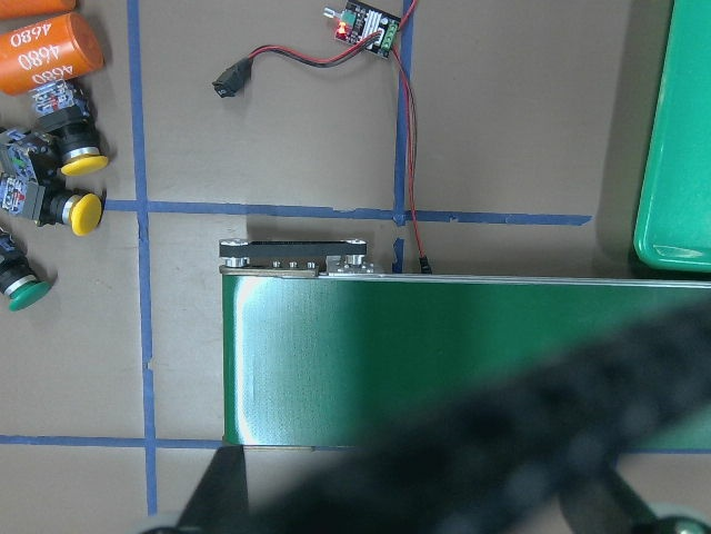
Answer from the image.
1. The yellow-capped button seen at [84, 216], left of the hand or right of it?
Left
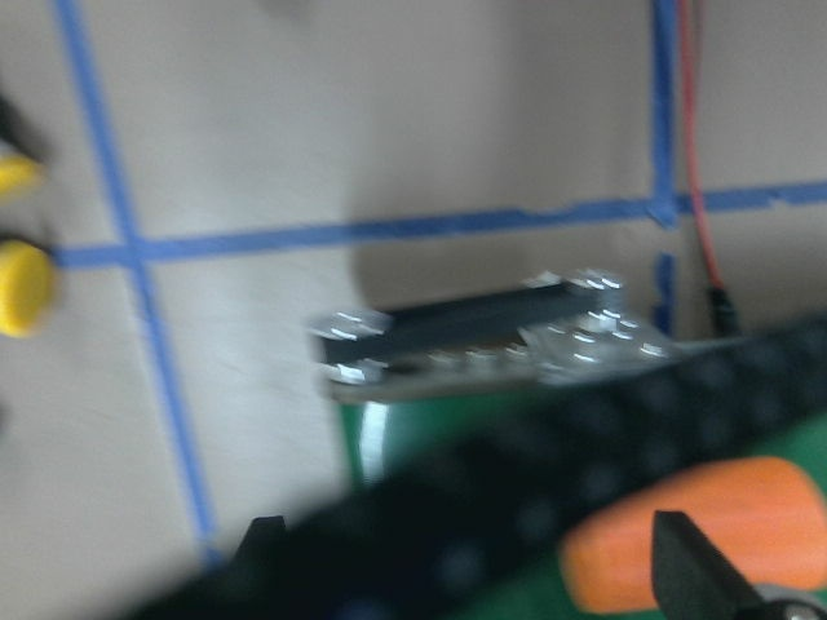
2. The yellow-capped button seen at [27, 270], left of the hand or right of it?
Left
